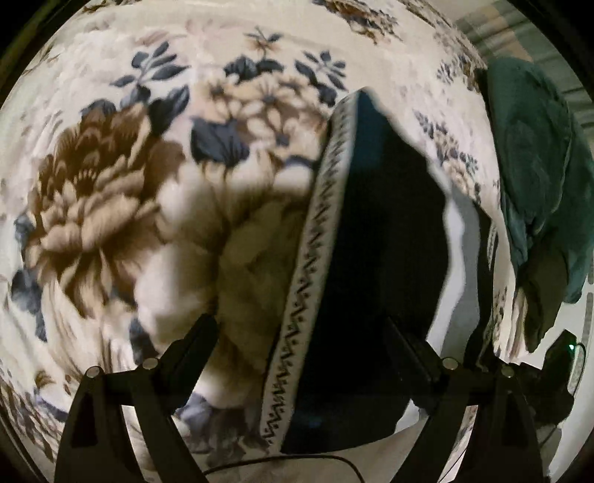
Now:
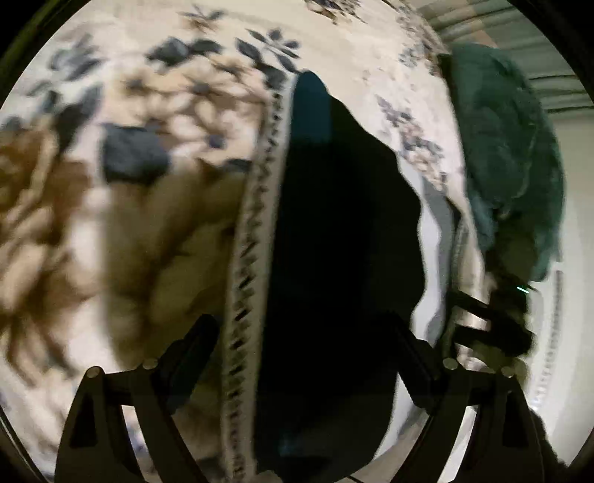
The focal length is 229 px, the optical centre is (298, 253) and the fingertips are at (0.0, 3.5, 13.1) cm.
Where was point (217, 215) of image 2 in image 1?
[282, 196]
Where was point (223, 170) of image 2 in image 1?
[288, 162]
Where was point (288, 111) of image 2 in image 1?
[352, 125]
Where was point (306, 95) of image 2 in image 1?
[366, 111]
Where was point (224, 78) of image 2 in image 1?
[286, 92]
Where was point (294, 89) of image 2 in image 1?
[357, 106]
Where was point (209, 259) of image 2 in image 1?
[272, 228]
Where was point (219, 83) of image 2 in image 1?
[282, 95]
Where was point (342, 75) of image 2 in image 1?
[383, 92]
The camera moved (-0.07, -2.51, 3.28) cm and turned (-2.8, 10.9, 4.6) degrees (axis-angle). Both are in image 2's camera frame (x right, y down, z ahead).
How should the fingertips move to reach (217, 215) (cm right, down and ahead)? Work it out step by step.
In image 1: (282, 196)
Lens distortion: small
Without the rotation = (282, 196) rotated by (2.8, -10.9, -4.6) degrees = (231, 185)
Parallax in y = 185 - 215 = -30 px
Pixels from centre = 185 - 253 = -68 px
Depth = (focal length * move down - pixels from centre * move ahead) / parallax = (229 * (-2.51) - (-68) * 3.28) / (-30) = (-574.79 - (-223.04)) / (-30) = -351.75 / (-30) = 11.7 cm
Right of the camera: about -4.4 cm
Down from the camera: about -2.0 cm
Offset = (right, down, depth) - fingertips = (-4.4, -2.0, 11.7) - (0.0, 3.5, 13.1) = (-4.4, -5.5, -1.4) cm
Between the fingers? no
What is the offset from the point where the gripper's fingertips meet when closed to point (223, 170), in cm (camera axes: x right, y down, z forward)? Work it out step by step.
In image 1: (288, 162)
Lens distortion: small
Without the rotation = (288, 162) rotated by (2.8, -10.9, -4.6) degrees = (235, 149)
Parallax in y = 149 - 170 = -21 px
Pixels from centre = 149 - 253 = -104 px
Depth = (focal length * move down - pixels from centre * move ahead) / parallax = (229 * (-2.51) - (-104) * 3.28) / (-21) = (-574.79 - (-341.12)) / (-21) = -233.67 / (-21) = 11.1 cm
Right of the camera: about -3.9 cm
Down from the camera: about -4.4 cm
Offset = (right, down, depth) - fingertips = (-3.9, -4.4, 11.1) - (0.0, 3.5, 13.1) = (-3.9, -7.9, -2.0) cm
Between the fingers? no
